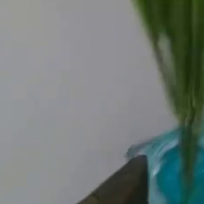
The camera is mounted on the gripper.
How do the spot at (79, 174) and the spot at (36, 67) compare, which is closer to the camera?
spot at (79, 174)
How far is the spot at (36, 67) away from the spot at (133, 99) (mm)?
114
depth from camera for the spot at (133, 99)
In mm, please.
277
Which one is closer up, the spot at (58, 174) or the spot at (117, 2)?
spot at (58, 174)
